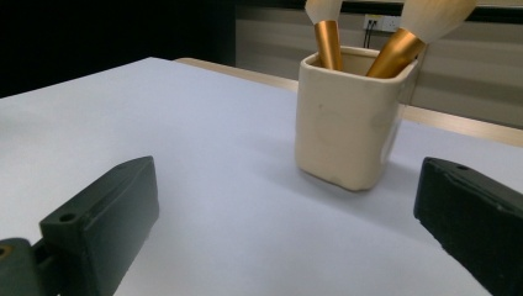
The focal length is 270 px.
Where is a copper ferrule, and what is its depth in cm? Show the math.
Pixel: (326, 27)
Edge pixels: (318, 47), (340, 44)
Span in the image = √((340 − 318)² + (47 − 44)²) = 22 px
Real span ≈ 1.9 cm
Depth = focal length × real span ÷ span in the image = 270 × 1.9 ÷ 22 = 23.3 cm
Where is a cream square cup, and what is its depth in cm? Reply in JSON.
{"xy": [349, 106], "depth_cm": 20.1}
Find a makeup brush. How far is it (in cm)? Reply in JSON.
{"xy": [431, 16], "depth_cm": 19.3}
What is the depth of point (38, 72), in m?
0.91
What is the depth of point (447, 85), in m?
1.25
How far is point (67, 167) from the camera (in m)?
0.29
